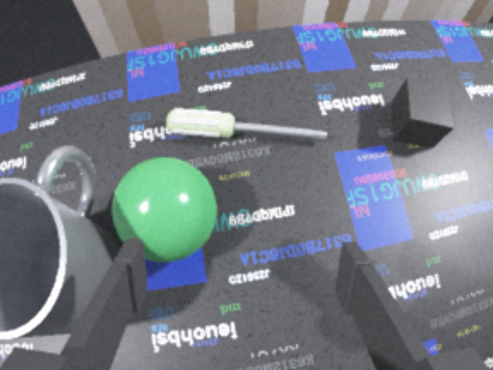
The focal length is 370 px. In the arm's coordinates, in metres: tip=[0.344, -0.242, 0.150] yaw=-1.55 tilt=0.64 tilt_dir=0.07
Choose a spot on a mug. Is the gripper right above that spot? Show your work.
Mug: pixel (24, 254)
Spot straight below the gripper: (243, 284)
Gap right in the picture ≈ -0.162 m
Gap up in the picture ≈ 0.011 m
Picture right, in the arm's axes = (cos(yaw), sin(yaw)) = (cos(-1.55), sin(-1.55)) = (0.021, -1.000)
Picture up, in the arm's axes = (-sin(yaw), cos(yaw)) = (1.000, 0.021)
Move = gap right · picture right + gap up · picture up = -0.162 · (0.021, -1.000) + 0.011 · (1.000, 0.021) = (0.008, 0.162) m
Target = tip + move = (0.344, -0.242) + (0.008, 0.162) = (0.352, -0.080) m
Distance to move = √(0.008² + 0.162²) = 0.162 m
Lined up (within 0.02 m)? 0.162 ≥ 0.02, so no
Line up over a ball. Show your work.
Ball: pixel (165, 208)
Spot straight below the gripper: (243, 284)
Gap right in the picture ≈ -0.043 m
Gap up in the picture ≈ 0.036 m
Picture right, in the arm's axes = (cos(yaw), sin(yaw)) = (cos(-1.55), sin(-1.55)) = (0.021, -1.000)
Picture up, in the arm's axes = (-sin(yaw), cos(yaw)) = (1.000, 0.021)
Move = gap right · picture right + gap up · picture up = -0.043 · (0.021, -1.000) + 0.036 · (1.000, 0.021) = (0.035, 0.044) m
Target = tip + move = (0.344, -0.242) + (0.035, 0.044) = (0.379, -0.198) m
Distance to move = √(0.035² + 0.044²) = 0.056 m
Lined up before the move (within 0.02 m)? 0.056 ≥ 0.02, so no
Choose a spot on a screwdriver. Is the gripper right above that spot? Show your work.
Screwdriver: pixel (225, 125)
Spot straight below the gripper: (243, 284)
Gap right in the picture ≈ -0.015 m
Gap up in the picture ≈ 0.112 m
Picture right, in the arm's axes = (cos(yaw), sin(yaw)) = (cos(-1.55), sin(-1.55)) = (0.021, -1.000)
Picture up, in the arm's axes = (-sin(yaw), cos(yaw)) = (1.000, 0.021)
Move = gap right · picture right + gap up · picture up = -0.015 · (0.021, -1.000) + 0.112 · (1.000, 0.021) = (0.112, 0.017) m
Target = tip + move = (0.344, -0.242) + (0.112, 0.017) = (0.456, -0.225) m
Distance to move = √(0.112² + 0.017²) = 0.113 m
Lined up (within 0.02 m)? 0.113 ≥ 0.02, so no
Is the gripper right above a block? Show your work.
Block: pixel (421, 113)
Spot straight below the gripper: (243, 284)
Gap right in the picture ≈ 0.132 m
Gap up in the picture ≈ 0.117 m
Picture right, in the arm's axes = (cos(yaw), sin(yaw)) = (cos(-1.55), sin(-1.55)) = (0.021, -1.000)
Picture up, in the arm's axes = (-sin(yaw), cos(yaw)) = (1.000, 0.021)
Move = gap right · picture right + gap up · picture up = 0.132 · (0.021, -1.000) + 0.117 · (1.000, 0.021) = (0.120, -0.130) m
Target = tip + move = (0.344, -0.242) + (0.120, -0.130) = (0.464, -0.372) m
Distance to move = √(0.120² + (-0.130)²) = 0.177 m
Lined up (within 0.02 m)? 0.177 ≥ 0.02, so no
